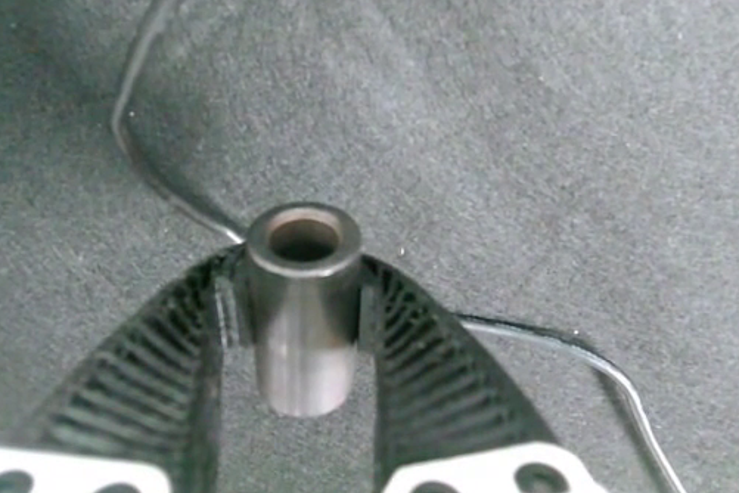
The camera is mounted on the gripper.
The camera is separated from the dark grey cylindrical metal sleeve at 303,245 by 12.6 cm.
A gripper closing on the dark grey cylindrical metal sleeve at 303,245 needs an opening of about 2.0 cm.
